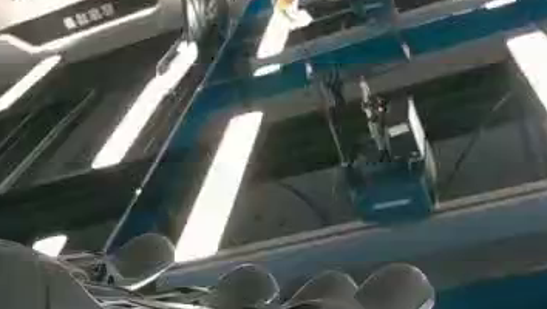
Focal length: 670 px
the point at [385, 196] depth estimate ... 2.24 metres
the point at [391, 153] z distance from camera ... 2.29 metres
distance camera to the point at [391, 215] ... 2.30 metres
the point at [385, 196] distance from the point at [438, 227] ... 0.29 metres
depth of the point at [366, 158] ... 2.36 metres
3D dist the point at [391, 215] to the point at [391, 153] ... 0.21 metres
